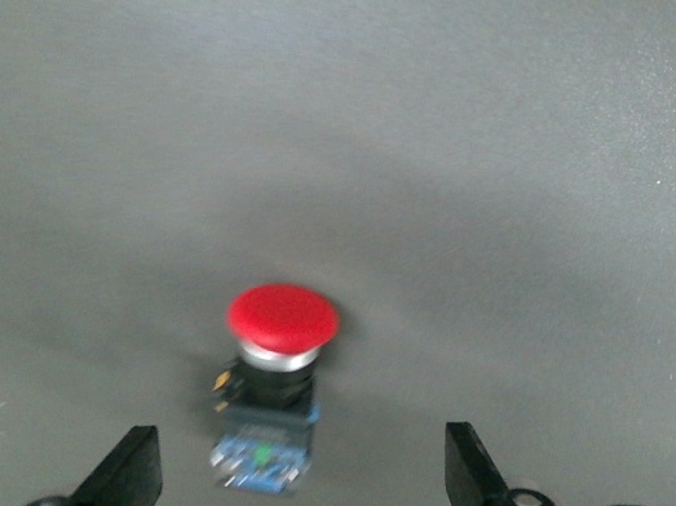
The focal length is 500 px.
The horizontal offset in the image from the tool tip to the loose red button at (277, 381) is 1.1 cm left.
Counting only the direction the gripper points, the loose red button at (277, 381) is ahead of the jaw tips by 1.9 cm.
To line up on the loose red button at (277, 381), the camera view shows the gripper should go up.
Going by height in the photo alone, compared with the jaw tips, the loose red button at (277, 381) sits higher.
